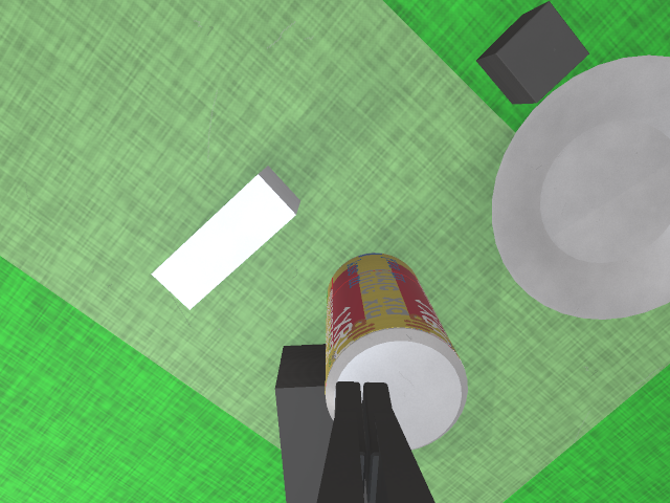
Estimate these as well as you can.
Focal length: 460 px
Q1. How much distance separates the camera from the plate at pixel <592, 193>? No need to be exact.
A1. 30 centimetres

Q2. Let me know the depth of the can at pixel <393, 346>. No need to be exact.
A2. 20 centimetres

Q3. Based on this photo, what's the distance between the spot at pixel <121, 180> and the block at pixel <228, 238>? No need to be exact.
A3. 9 centimetres

Q4. Next, the distance between the can at pixel <393, 346> and the plate at pixel <592, 193>. No need to be exact.
A4. 19 centimetres

Q5. how far apart the spot at pixel <215, 266> and the spot at pixel <499, 241>
No need to be exact.
A5. 18 centimetres

Q6. Quick one: depth of the block at pixel <228, 238>? No need to be exact.
A6. 27 centimetres

